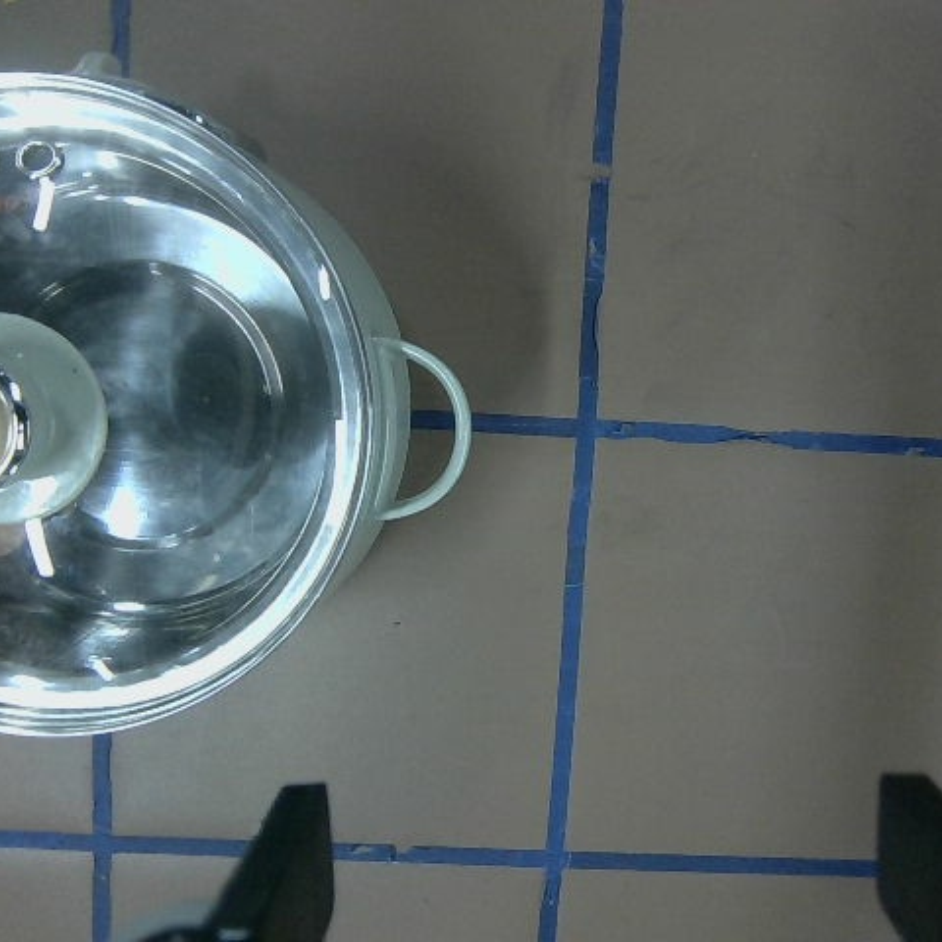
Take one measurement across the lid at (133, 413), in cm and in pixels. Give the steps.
Real span: about 22.8 cm
Edges: (133, 93), (133, 721)
Span in pixels = 721 - 93 = 628 px
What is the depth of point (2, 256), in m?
0.396
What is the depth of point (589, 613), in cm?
48.1
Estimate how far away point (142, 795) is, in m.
0.481
